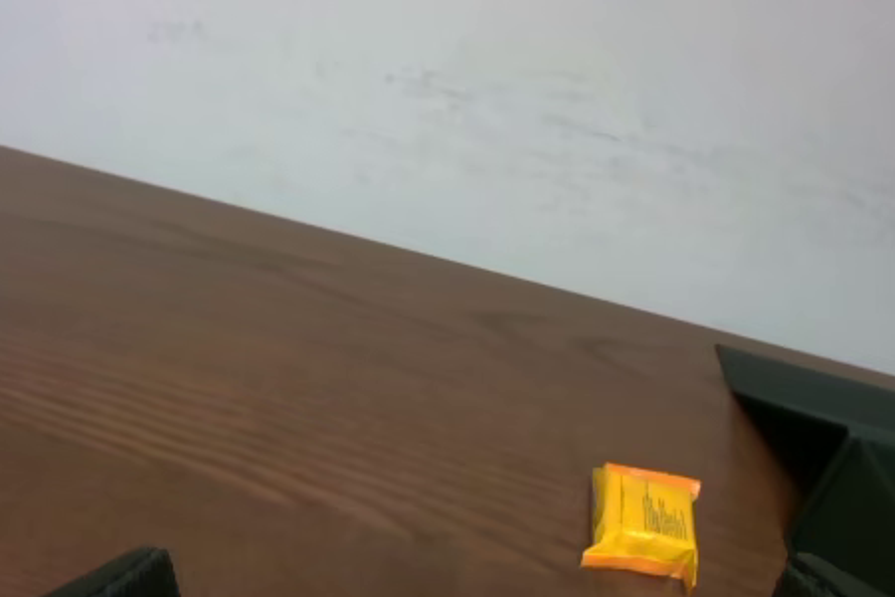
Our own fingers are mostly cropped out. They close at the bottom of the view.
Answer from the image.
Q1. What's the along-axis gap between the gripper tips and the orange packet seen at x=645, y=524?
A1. That'd be 18.7 cm.

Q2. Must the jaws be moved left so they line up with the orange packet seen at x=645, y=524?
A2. No

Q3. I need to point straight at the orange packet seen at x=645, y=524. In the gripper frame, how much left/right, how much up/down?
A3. You'd move 9.0 cm right and 14.9 cm down.

